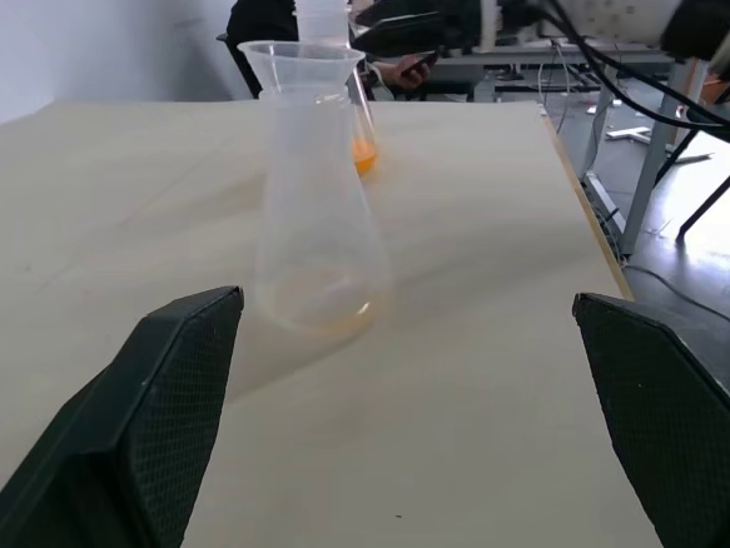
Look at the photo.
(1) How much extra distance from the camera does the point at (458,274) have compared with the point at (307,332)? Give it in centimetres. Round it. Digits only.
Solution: 5
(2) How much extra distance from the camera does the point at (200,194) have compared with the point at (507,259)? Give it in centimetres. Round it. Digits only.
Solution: 12
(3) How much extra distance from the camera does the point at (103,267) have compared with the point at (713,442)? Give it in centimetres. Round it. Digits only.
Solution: 29
